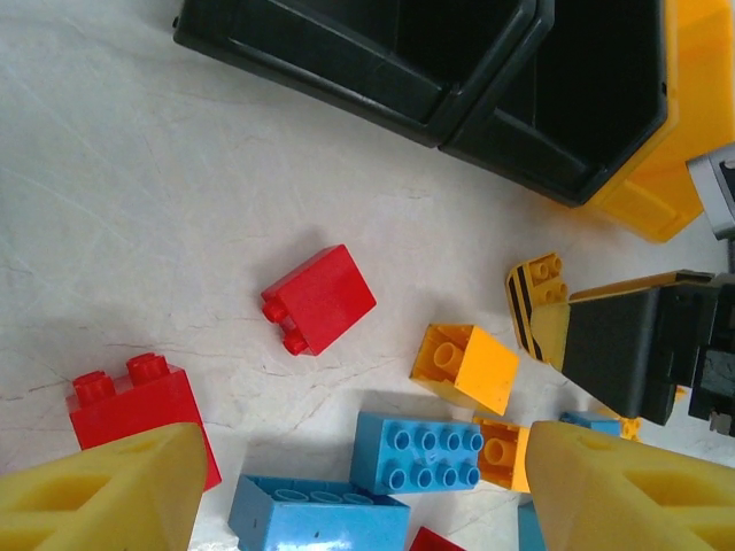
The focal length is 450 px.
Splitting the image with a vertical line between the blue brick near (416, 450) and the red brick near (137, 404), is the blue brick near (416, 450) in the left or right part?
Right.
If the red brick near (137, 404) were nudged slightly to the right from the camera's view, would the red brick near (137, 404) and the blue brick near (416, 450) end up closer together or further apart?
Closer together.
